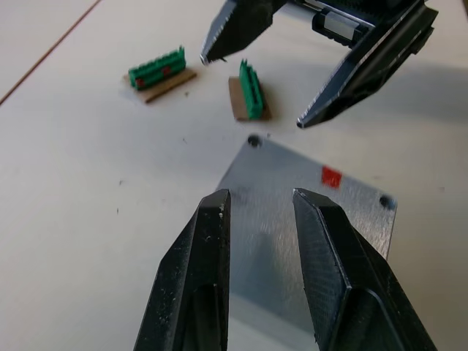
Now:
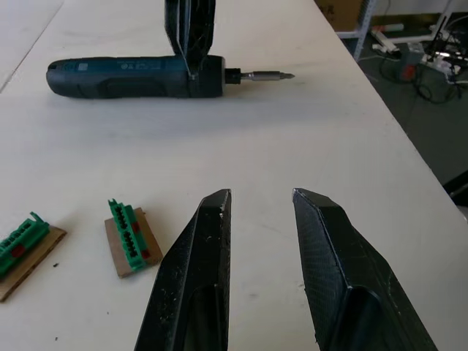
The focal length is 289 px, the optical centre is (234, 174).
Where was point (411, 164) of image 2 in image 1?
out of view
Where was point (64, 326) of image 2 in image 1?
[190, 135]
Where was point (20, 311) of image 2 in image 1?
[159, 114]
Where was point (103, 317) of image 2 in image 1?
[219, 140]
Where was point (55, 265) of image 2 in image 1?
[186, 94]
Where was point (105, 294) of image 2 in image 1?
[222, 126]
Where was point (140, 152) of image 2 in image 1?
[263, 39]
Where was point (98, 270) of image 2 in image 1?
[219, 109]
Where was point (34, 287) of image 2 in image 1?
[169, 102]
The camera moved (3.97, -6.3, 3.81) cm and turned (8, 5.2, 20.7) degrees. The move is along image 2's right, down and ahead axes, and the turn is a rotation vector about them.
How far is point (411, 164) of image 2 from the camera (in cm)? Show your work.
Match in image 1: out of view, so can't triangulate
Estimated depth ≈ 22.2 cm
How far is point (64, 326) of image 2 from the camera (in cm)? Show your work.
Match in image 1: (190, 135)
Lens distortion: small
With the camera's turn undone = (190, 135) rotated by (-8, -5.2, -20.7) degrees = (160, 197)
Shift in y = 197 - 326 = -129 px
Pixels from centre = 197 - 174 = 23 px
Depth = (focal length * move down - pixels from centre * move ahead) / shift = (289 * (-6.3) - 23 * 3.81) / (-129) = (-1820.7 - 87.63) / (-129) = -1908.33 / (-129) = 14.8 cm
